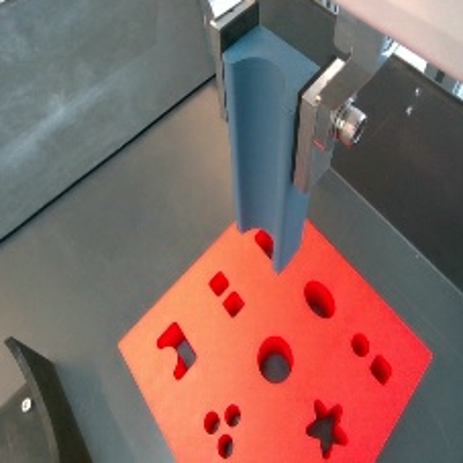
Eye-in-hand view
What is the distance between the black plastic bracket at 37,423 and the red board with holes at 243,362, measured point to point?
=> Around 232 mm.
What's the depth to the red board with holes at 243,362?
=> Its depth is about 320 mm.
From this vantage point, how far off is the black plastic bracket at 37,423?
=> It's 341 mm away.
